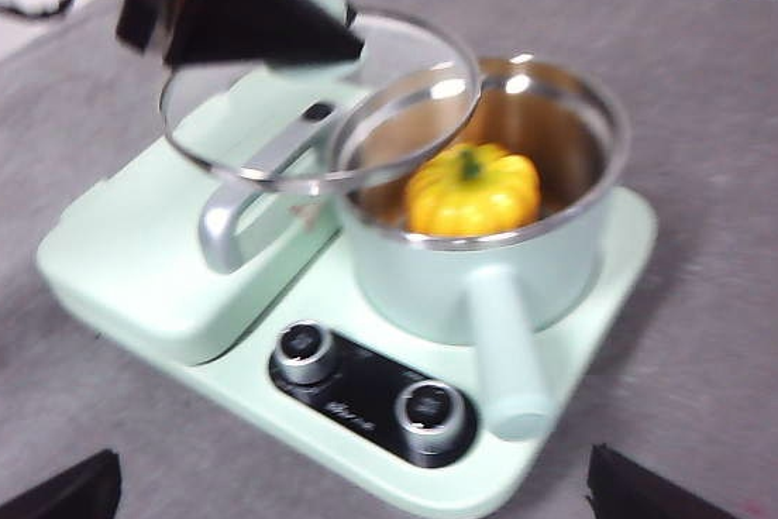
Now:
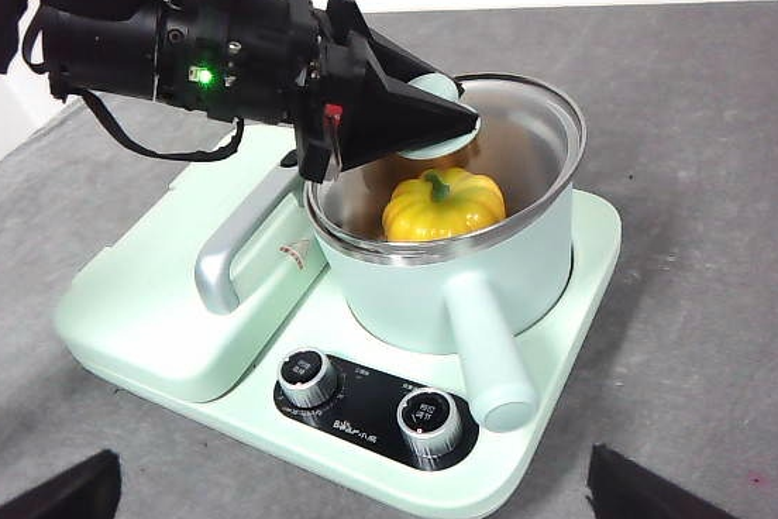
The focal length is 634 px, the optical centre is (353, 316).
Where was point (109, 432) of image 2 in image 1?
[86, 379]
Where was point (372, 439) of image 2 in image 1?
[368, 426]
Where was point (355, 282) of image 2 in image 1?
[369, 258]
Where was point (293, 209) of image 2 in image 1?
[311, 166]
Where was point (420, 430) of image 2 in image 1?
[421, 425]
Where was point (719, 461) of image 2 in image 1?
[721, 490]
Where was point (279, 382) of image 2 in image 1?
[275, 354]
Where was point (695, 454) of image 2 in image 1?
[697, 479]
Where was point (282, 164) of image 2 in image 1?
[306, 115]
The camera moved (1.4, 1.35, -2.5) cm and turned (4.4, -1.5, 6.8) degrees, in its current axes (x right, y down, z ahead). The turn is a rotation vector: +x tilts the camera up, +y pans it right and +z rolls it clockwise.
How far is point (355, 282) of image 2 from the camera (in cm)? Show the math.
Match in image 1: (369, 258)
Lens distortion: small
With the camera's turn undone = (369, 258) rotated by (-4.4, 1.5, -6.8) degrees = (381, 304)
Parallax in x = 381 - 355 = 26 px
Pixels from centre = 381 - 353 = 28 px
Depth = (focal length · move right - pixels from centre · move ahead) / parallax = (634 · 1.4 - 28 · (-2.5)) / 26 = (887.6 - (-70)) / 26 = 957.6 / 26 = 36.8 cm
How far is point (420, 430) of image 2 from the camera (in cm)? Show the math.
Match in image 1: (421, 425)
Lens distortion: small
With the camera's turn undone = (421, 425) rotated by (-4.4, 1.5, -6.8) degrees = (455, 466)
Parallax in y = 466 - 430 = 36 px
Pixels from centre = 466 - 316 = 150 px
Depth = (focal length · move down - pixels from centre · move ahead) / parallax = (634 · 1.35 - 150 · (-2.5)) / 36 = (855.9 - (-375)) / 36 = 1230.9 / 36 = 34.2 cm
